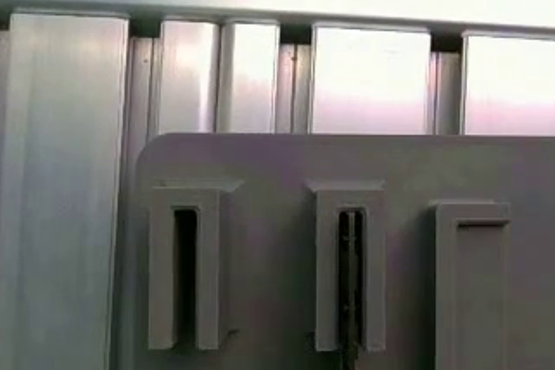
**Question:** Must the grey fixture block at pixel (187, 234) go left or right to be in the horizontal centre of the picture? Format: JSON
**Answer:** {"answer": "right"}

**Question:** Does the grey fixture block at pixel (187, 234) have a width above 40 millimetres? Format: JSON
**Answer:** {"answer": false}

